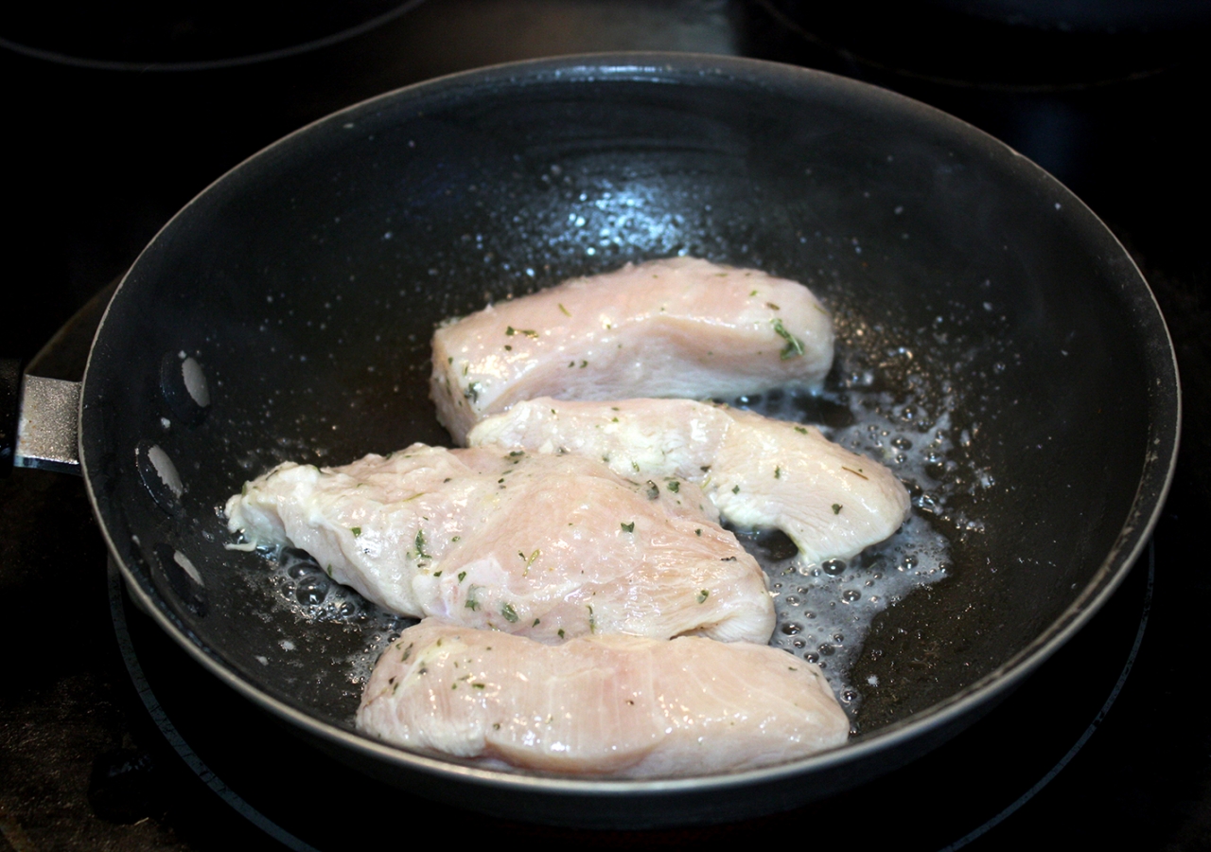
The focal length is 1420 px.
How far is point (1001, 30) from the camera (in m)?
0.521
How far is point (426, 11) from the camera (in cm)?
57.6
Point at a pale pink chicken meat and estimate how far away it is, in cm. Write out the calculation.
Location: (517, 545)
Edge pixels: (232, 502), (764, 584)
Span in the image = sqrt((764 - 232)^2 + (584 - 502)^2) = 538 px
Actual span: about 14.7 cm
Distance from the camera = focal length * actual span / span in the image = 1420 * 14.7 / 538 = 38.8 cm
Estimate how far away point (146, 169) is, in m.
0.519
